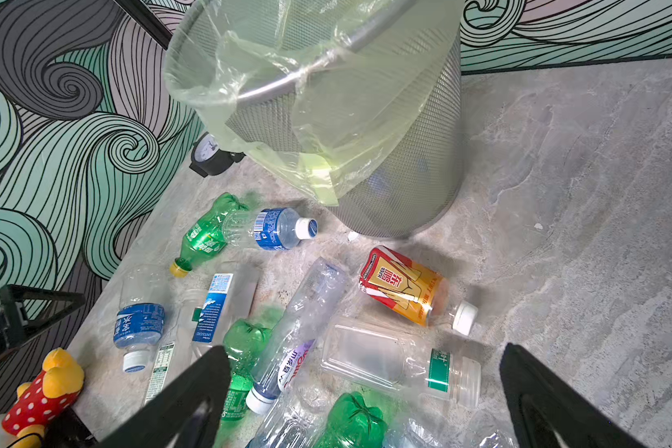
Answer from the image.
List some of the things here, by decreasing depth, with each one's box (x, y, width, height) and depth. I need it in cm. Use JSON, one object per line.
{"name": "green plastic bottle", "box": [170, 192, 79, 86], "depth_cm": 48.0}
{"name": "clear plastic bottle", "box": [113, 265, 56, 107], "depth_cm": 44.8}
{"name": "clear plastic bottle", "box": [222, 208, 96, 42], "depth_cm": 41.1}
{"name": "clear plastic bottle", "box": [192, 262, 68, 97], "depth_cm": 40.5}
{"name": "clear plastic bottle", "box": [144, 289, 61, 114], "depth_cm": 38.3}
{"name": "clear plastic bottle", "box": [246, 258, 103, 157], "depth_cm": 34.6}
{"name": "clear plastic bottle", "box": [359, 246, 119, 90], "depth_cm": 29.8}
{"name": "clear plastic bottle", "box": [321, 318, 160, 90], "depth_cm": 27.9}

